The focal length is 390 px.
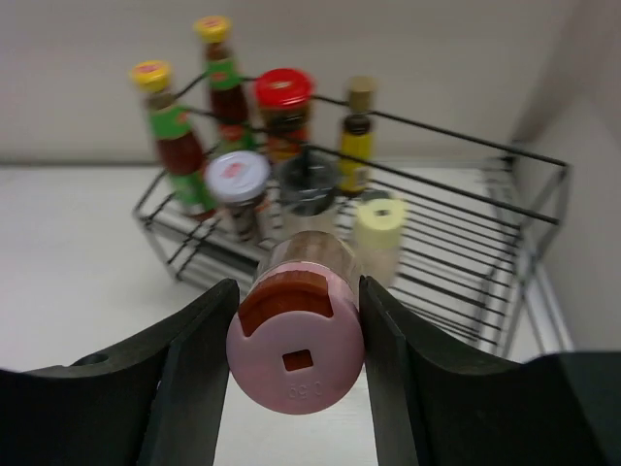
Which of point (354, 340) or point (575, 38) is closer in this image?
point (354, 340)

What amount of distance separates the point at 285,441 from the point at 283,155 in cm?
34.2

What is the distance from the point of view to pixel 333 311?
0.367 feet

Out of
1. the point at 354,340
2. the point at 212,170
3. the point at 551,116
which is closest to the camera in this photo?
the point at 354,340

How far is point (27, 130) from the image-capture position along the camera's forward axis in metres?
0.695

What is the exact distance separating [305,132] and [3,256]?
0.547 m

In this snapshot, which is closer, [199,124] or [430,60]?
[430,60]

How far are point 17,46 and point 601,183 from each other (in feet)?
2.834

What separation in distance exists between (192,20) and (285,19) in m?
0.131

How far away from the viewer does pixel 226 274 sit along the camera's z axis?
1.932ft

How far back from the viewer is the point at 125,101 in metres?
0.643

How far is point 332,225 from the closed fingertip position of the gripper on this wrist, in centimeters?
24.3

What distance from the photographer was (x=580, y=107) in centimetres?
57.8

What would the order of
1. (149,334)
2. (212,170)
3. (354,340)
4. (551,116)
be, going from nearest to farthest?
1. (149,334)
2. (354,340)
3. (212,170)
4. (551,116)

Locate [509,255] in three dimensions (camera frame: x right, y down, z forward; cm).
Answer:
(31.1, 3.1, 59.9)

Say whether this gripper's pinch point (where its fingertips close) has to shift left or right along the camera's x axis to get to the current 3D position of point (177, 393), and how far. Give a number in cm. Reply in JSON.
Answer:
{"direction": "left", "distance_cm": 2.3}

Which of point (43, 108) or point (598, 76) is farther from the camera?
point (43, 108)

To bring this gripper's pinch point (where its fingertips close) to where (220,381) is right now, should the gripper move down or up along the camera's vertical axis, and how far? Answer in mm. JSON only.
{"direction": "down", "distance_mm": 24}

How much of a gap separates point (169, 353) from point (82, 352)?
54.7 cm

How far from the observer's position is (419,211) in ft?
2.127

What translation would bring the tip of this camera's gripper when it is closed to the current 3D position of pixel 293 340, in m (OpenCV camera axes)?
(0.000, 0.011, -0.036)

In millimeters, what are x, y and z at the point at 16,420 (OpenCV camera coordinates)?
(-32, 20, 41)

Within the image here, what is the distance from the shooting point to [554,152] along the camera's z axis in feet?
2.097

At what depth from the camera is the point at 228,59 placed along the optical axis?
1.302 ft

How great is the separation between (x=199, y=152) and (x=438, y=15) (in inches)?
15.15

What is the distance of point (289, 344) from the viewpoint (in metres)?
0.113

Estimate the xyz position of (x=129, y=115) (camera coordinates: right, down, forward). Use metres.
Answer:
(-0.320, -0.211, 0.666)
